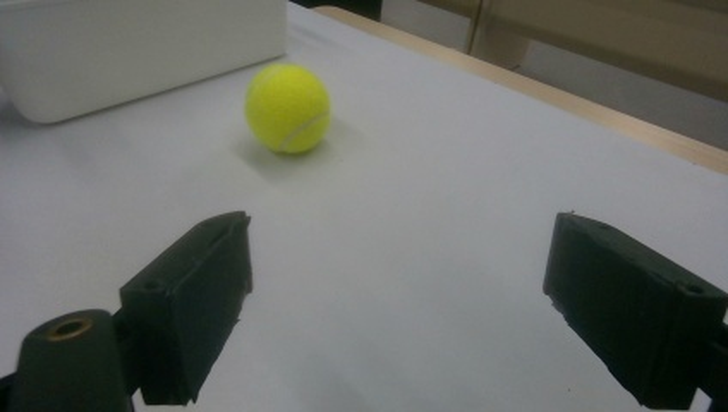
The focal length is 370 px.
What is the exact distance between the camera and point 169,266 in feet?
0.221

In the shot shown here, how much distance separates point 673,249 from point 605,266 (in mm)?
242

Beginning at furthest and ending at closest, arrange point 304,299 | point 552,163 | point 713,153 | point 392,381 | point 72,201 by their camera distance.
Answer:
point 713,153
point 552,163
point 72,201
point 304,299
point 392,381

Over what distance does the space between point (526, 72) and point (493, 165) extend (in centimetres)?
202.7

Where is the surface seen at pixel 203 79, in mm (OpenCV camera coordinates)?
(-168, -133, 391)

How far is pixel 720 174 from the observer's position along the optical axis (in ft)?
1.049

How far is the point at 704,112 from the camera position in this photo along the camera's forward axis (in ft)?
4.951

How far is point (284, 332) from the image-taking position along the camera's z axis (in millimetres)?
198

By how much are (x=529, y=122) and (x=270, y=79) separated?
248mm

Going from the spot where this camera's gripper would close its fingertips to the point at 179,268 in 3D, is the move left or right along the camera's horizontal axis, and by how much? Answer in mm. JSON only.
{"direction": "left", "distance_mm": 42}

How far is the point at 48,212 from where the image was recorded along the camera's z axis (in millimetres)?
248

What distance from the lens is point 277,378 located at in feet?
0.592

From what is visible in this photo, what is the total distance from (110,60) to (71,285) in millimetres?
209

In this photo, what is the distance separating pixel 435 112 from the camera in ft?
1.205

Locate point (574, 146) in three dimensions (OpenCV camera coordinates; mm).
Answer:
(191, -54, 337)

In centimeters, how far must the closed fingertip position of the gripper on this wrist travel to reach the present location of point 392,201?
16.2

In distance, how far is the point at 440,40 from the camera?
2.382 meters

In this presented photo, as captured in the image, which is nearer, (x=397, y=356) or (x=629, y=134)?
(x=397, y=356)

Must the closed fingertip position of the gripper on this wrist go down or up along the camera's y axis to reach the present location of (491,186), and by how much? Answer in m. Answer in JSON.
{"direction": "up", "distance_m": 0.022}

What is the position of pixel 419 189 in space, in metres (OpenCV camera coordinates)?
(0.043, -0.012, 0.284)

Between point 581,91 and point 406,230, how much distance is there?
6.723 feet

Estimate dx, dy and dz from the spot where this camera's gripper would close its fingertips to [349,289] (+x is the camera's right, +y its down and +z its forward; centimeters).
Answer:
(-1.7, 4.2, 10.6)

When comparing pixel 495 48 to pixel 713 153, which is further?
pixel 495 48

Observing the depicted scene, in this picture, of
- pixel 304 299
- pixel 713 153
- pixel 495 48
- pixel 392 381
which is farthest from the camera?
pixel 495 48

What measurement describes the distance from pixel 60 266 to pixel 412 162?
9.73 inches

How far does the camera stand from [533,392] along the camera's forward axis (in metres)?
0.182

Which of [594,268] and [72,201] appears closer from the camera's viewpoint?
[594,268]
